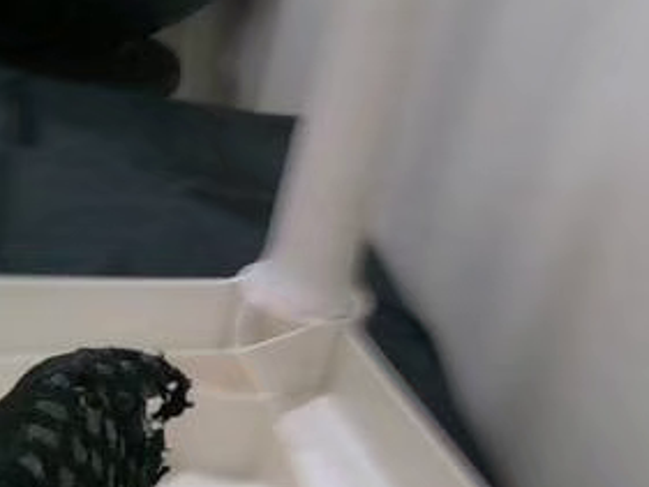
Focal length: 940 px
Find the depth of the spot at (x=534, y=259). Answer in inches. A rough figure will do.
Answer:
14
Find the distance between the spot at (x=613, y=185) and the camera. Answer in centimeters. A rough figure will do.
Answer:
33
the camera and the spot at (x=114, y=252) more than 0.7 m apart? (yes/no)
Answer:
No
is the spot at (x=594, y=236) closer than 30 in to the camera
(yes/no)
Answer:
Yes
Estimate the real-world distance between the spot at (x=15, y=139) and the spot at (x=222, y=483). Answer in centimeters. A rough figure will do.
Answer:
29
